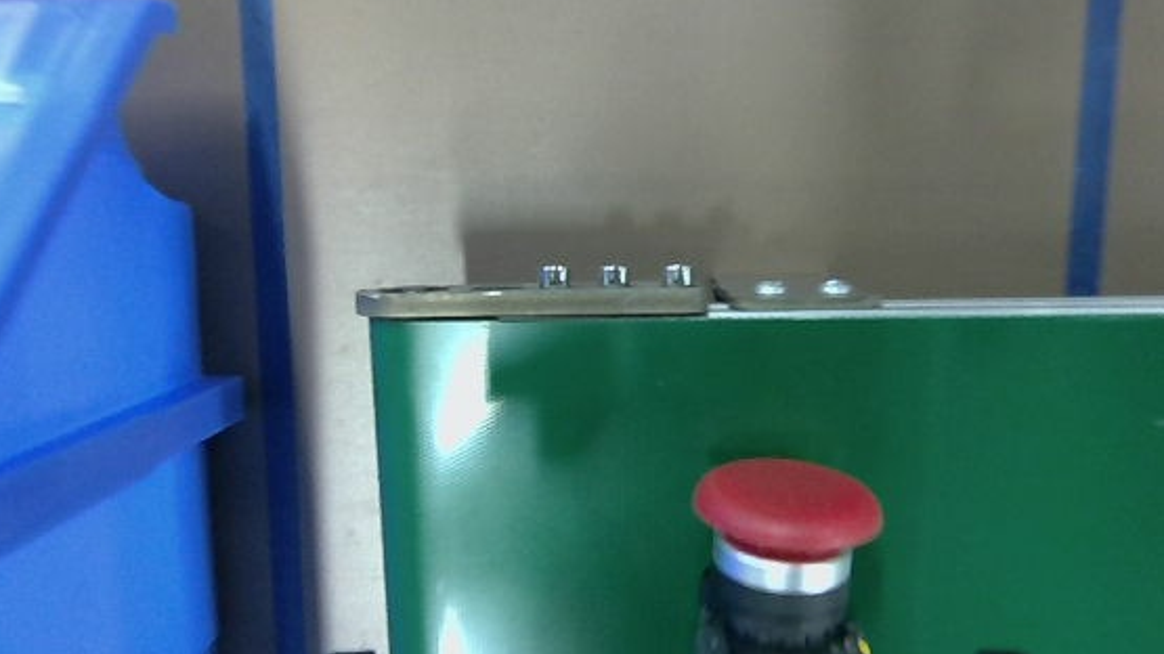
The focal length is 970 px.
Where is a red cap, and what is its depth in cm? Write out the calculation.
Pixel: (779, 508)
Edges: (697, 510), (879, 510)
Apparent size = 879 − 697 = 182 px
Actual size ≈ 4.1 cm
Distance from the camera = focal length × actual size / apparent size = 970 × 4.1 / 182 = 21.9 cm
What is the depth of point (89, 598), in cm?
23.0
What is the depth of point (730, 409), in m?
0.222
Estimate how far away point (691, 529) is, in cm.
22.7
